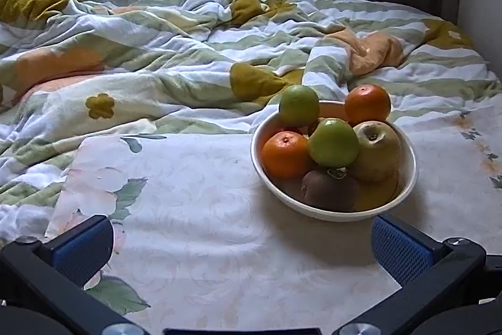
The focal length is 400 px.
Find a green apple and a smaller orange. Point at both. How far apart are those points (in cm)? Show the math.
Green apple: pixel (332, 145), depth ≈ 40.5 cm
Smaller orange: pixel (284, 158), depth ≈ 43.3 cm
Difference across the image ≈ 4.9 cm
Depth difference = 43.3 - 40.5 = 2.8 cm
Straight-line distance = √(difference across the image² + depth difference²) = √(4.9² + 2.8²) = 5.6 cm
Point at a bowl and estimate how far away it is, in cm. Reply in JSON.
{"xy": [284, 192], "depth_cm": 43.1}
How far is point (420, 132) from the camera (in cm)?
53.9
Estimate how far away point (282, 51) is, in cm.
106.7
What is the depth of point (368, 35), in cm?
114.2
